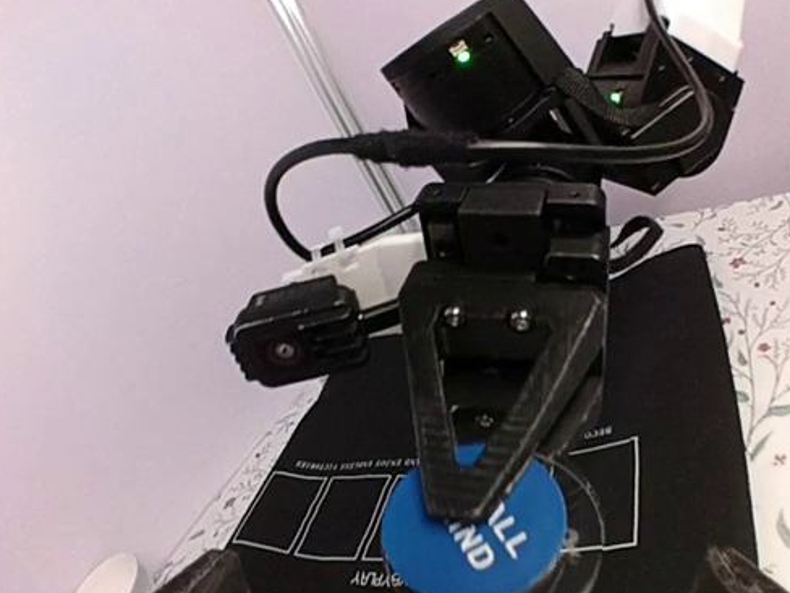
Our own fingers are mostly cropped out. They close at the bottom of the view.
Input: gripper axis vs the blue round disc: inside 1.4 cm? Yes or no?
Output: no
